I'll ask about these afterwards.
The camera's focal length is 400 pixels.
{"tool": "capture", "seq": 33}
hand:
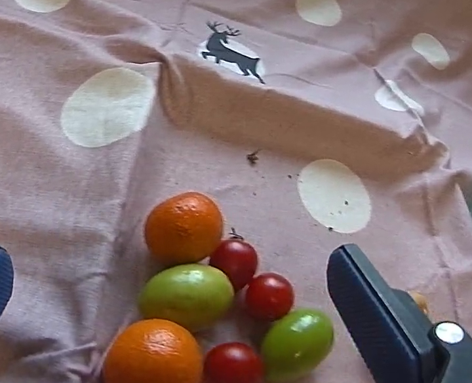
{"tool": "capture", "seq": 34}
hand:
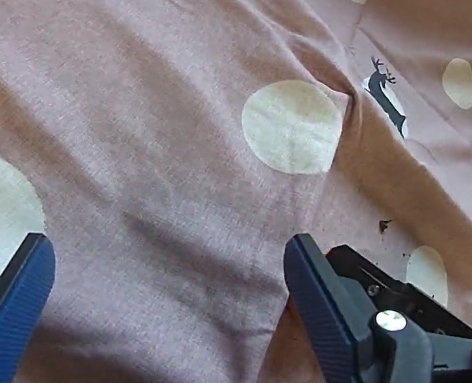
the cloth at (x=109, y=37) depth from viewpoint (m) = 0.203
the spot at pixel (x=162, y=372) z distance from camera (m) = 0.134
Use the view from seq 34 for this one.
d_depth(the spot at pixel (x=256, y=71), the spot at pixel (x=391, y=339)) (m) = 0.169
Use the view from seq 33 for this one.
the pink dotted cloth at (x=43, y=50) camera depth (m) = 0.273
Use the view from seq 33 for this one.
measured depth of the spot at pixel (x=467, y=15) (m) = 0.543
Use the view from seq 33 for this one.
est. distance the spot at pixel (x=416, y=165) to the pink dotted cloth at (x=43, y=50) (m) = 0.335
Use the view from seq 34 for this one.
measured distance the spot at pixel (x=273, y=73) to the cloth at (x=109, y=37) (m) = 0.105
